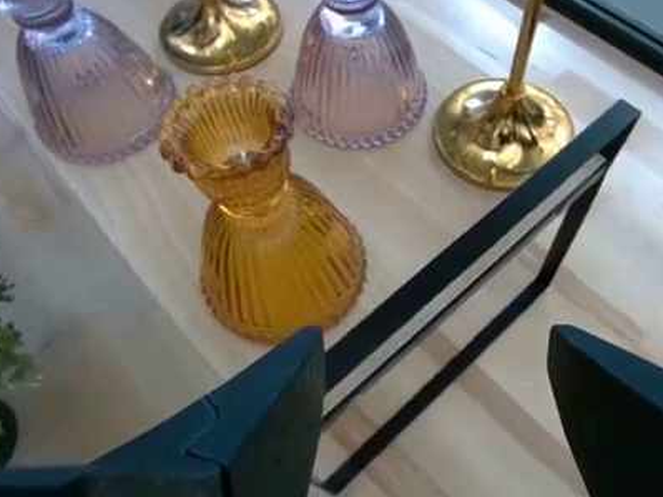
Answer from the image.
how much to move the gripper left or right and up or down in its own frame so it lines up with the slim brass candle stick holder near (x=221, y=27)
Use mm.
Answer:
left: 103, up: 73
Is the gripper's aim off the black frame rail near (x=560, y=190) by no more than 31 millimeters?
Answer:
no
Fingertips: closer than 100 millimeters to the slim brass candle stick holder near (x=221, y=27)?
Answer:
no
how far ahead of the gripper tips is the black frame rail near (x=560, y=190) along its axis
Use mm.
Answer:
129
